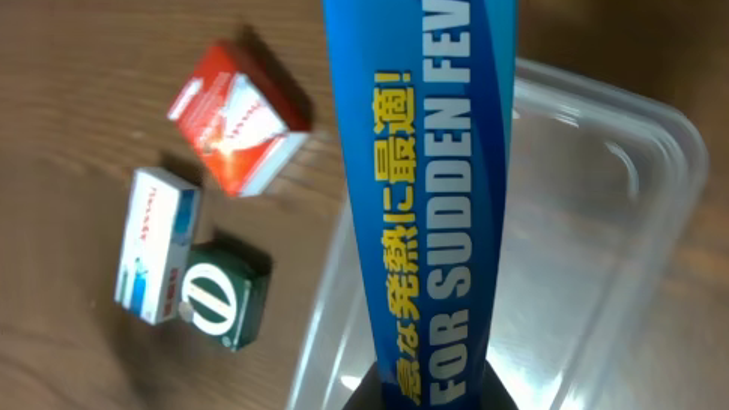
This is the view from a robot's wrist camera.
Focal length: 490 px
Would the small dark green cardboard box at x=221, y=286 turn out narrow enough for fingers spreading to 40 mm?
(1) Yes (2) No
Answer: (2)
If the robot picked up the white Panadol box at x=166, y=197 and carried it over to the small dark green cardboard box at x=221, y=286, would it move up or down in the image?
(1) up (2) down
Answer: (2)
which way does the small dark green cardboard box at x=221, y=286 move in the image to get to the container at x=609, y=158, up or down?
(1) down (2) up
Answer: (2)
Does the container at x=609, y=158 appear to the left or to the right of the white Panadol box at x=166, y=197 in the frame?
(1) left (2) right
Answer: (2)
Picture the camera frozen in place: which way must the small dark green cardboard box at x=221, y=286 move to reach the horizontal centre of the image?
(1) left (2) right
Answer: (2)
